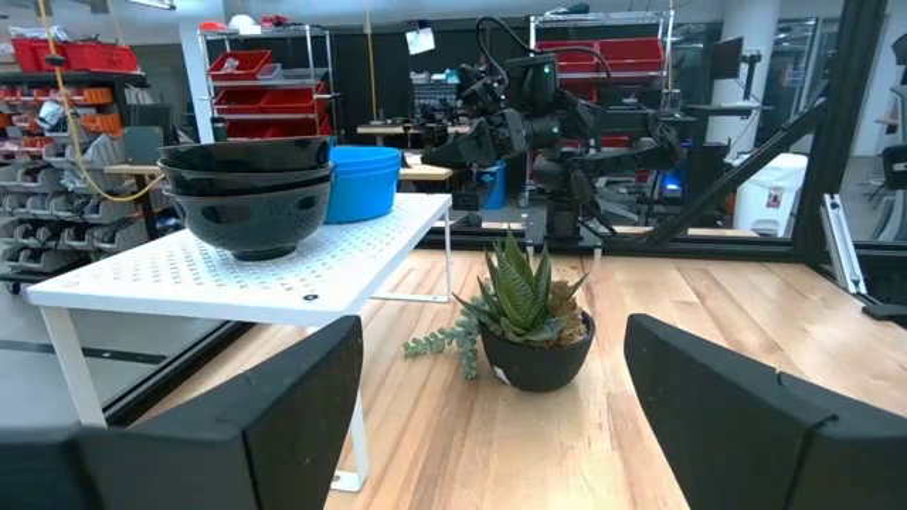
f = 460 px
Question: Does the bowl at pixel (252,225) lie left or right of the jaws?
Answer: left

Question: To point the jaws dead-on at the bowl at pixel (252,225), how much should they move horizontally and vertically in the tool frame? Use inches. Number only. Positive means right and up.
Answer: -5.8, -1.1

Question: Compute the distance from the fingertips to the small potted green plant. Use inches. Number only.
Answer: 10.7

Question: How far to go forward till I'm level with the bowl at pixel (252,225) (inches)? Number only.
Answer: 7.8

